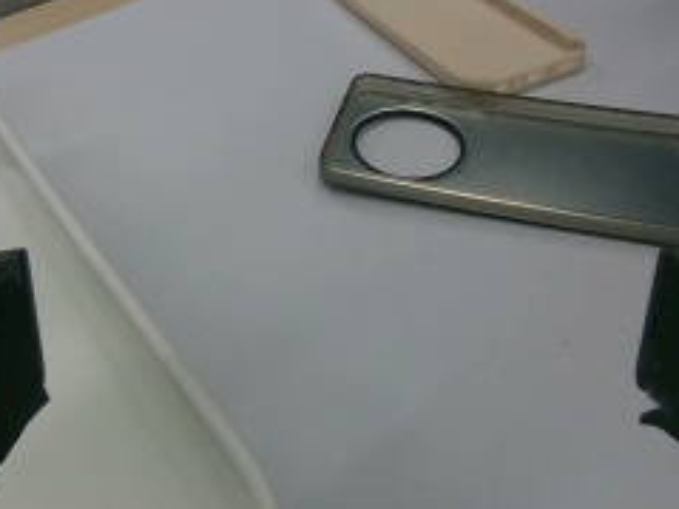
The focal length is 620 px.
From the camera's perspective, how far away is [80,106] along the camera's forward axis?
0.327m

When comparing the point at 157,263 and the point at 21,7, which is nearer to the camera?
the point at 157,263

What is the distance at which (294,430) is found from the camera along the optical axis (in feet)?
0.662

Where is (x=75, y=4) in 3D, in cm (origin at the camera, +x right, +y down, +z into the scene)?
(-20.9, -19.8, 46.2)

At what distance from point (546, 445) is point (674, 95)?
0.222 metres

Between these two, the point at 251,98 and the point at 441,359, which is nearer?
the point at 441,359

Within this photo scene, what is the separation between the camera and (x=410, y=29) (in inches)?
14.90

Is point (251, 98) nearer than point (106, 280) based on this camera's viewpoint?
No

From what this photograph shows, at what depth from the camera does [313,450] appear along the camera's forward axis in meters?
0.198

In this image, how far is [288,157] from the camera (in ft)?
0.974

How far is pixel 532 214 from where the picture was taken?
0.881ft

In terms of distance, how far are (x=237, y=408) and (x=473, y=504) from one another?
0.079 metres

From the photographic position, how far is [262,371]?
8.53 inches

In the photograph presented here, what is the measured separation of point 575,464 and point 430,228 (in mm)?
106

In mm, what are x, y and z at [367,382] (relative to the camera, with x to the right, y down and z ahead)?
(9, 43, 215)

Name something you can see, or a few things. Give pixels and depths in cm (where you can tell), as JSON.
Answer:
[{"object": "clear smoky case", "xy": [527, 152]}, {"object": "beige case", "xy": [455, 18], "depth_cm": 38.7}]

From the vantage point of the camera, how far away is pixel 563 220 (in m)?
0.267

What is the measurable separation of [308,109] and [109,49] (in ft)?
0.475
